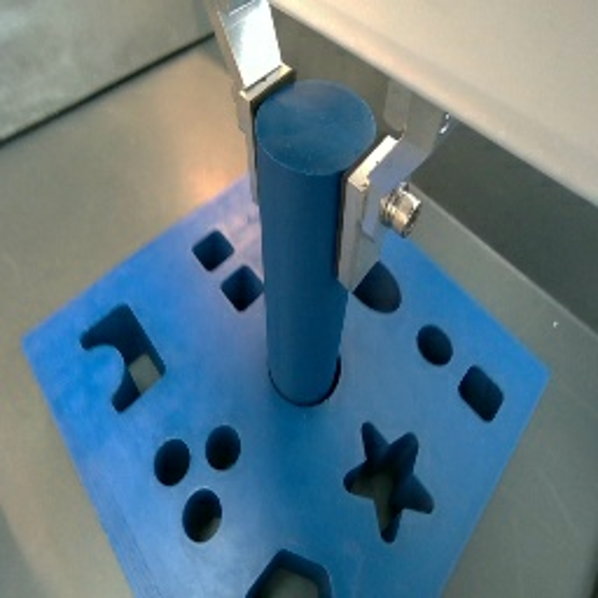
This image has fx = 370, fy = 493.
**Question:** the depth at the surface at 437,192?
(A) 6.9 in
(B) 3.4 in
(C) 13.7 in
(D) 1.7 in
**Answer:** C

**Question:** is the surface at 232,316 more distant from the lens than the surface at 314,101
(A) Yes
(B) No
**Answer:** A

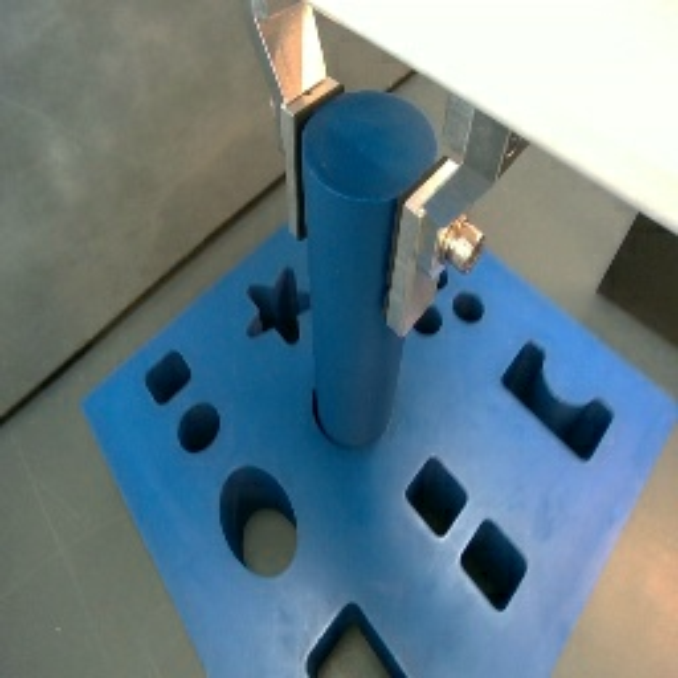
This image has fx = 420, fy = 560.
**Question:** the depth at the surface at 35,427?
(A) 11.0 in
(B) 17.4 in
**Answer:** A

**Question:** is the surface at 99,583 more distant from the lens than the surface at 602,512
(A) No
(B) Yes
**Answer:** B

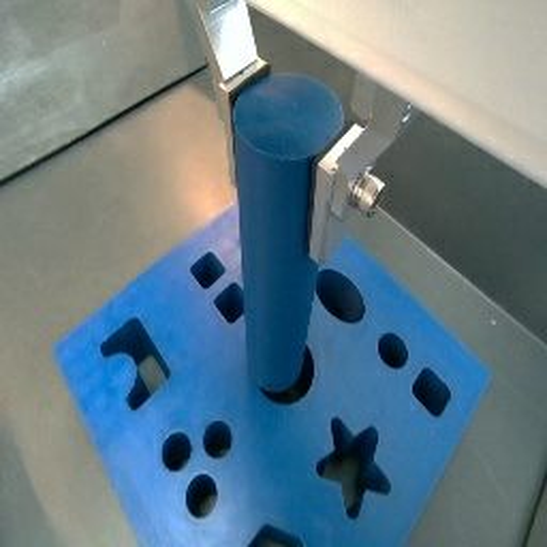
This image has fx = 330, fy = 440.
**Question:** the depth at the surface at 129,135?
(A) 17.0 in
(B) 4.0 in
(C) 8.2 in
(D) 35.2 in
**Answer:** A

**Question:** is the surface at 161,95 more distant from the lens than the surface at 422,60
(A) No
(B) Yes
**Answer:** B

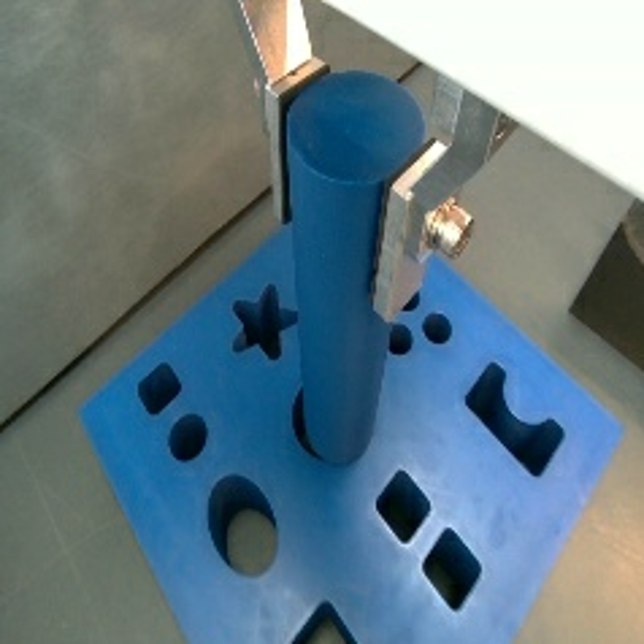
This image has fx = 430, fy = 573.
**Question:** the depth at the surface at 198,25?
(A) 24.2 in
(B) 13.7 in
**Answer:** B

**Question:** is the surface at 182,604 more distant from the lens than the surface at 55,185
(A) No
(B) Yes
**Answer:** A

